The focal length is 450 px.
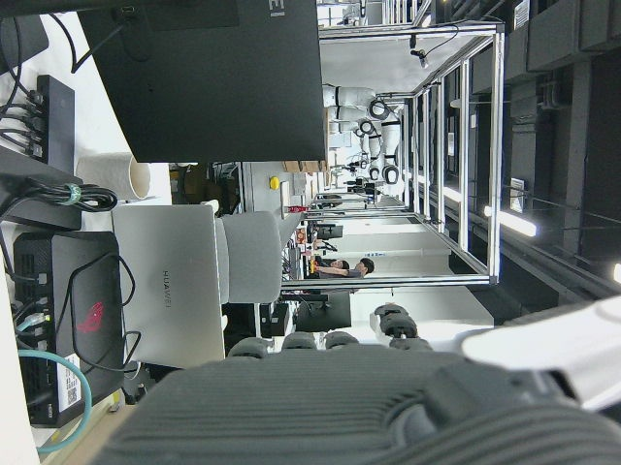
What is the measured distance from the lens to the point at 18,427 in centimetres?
48.1

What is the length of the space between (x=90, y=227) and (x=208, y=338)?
0.923 feet

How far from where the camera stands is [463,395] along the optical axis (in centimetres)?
8.0

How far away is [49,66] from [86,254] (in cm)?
28.6

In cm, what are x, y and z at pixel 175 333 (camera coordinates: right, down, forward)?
(-25.2, 18.1, 83.1)

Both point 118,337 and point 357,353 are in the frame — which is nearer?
point 357,353

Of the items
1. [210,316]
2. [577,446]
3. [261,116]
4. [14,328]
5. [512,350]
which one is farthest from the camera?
[210,316]

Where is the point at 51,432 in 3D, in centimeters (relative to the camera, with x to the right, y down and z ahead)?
(-36.8, 27.9, 63.4)

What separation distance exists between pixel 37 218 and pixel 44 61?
237 mm

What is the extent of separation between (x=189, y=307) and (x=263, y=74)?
0.427 m

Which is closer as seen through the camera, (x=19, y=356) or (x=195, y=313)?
(x=19, y=356)

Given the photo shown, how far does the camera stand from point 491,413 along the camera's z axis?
0.072 metres

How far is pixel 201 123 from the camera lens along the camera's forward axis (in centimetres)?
71.9

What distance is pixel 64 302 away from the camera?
645mm

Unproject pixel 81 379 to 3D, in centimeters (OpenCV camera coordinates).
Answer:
(-30.3, 19.0, 59.2)

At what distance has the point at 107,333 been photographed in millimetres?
746

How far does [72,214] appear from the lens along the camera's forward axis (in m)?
0.690

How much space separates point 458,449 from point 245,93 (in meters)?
0.673

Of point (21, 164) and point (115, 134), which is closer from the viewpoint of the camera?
point (21, 164)

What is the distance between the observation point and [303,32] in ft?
2.040

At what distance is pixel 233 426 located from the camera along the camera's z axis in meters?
0.088

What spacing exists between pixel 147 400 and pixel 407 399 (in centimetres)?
5.6

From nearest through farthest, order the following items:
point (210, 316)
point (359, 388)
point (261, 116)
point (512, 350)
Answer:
point (359, 388) → point (512, 350) → point (261, 116) → point (210, 316)
